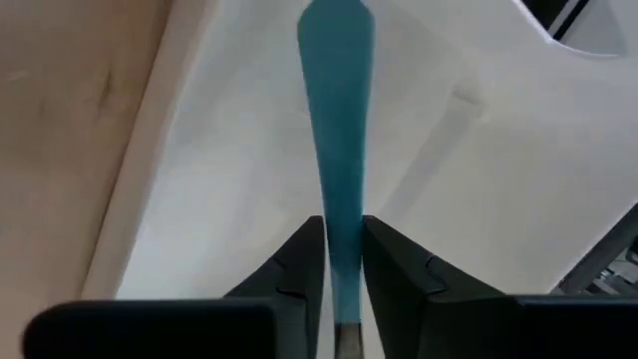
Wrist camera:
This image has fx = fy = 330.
the blue spatula located at <337, 111> offset left or right of the jaws: left: 6 mm
wrist cam up-down from the gripper's centerline to the blue spatula located at <337, 111>: up: 43 mm
measured depth of the blue spatula located at <337, 111>: 77 mm
